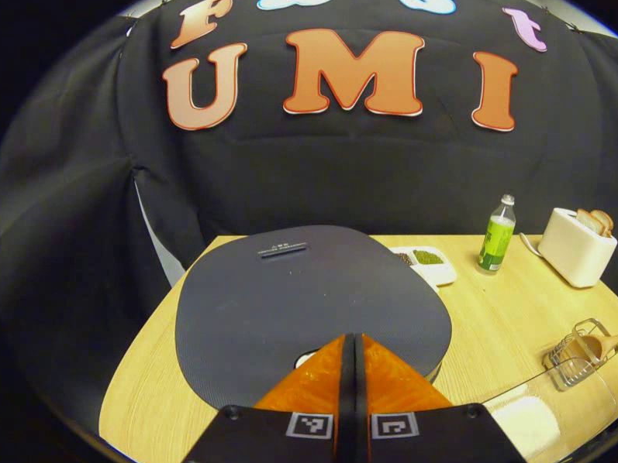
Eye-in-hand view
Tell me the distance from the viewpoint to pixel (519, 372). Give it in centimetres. Around 21.2 centimetres.
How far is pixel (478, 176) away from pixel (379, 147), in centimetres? 31.6 centimetres or so.
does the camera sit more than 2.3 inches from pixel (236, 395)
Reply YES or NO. YES
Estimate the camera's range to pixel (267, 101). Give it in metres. It's roughly 0.585 metres from the lens.
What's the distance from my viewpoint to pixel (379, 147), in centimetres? Close to 60.4 centimetres.
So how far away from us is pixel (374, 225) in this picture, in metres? 0.724 metres.
